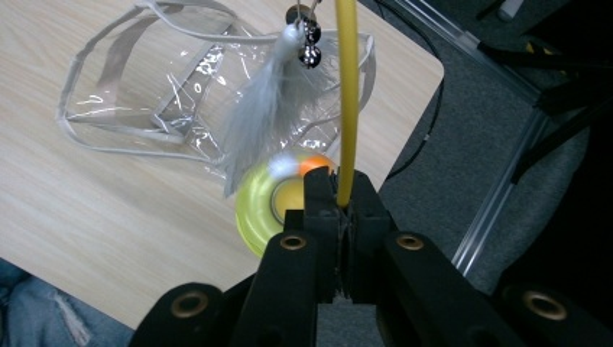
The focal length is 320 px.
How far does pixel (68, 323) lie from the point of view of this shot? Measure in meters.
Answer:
0.433
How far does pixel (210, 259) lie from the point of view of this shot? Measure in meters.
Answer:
0.448
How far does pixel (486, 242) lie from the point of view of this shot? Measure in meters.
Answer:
1.218
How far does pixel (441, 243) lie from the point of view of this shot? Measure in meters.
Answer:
1.190
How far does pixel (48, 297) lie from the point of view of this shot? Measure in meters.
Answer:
0.442
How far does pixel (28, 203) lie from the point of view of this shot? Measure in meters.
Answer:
0.418
